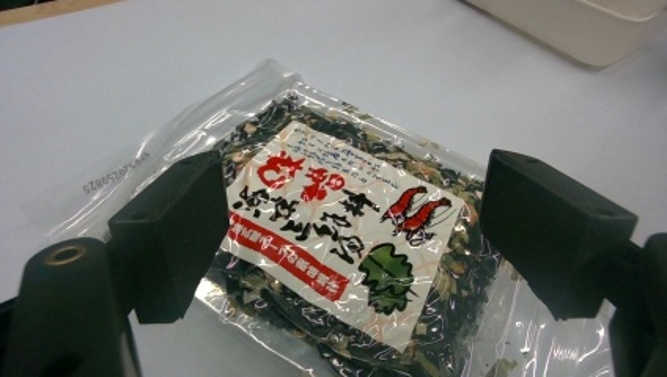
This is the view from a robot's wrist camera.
Input: Can you see the packet?
Output: Yes.
Input: I need to know which is nearer the camera, point x=493, y=146 or point x=263, y=176.
Output: Point x=263, y=176.
Input: From the viewpoint of this shot, is point x=368, y=139 under 0.1 m away?
Output: No.
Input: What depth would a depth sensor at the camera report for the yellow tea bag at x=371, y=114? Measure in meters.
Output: Not in frame.
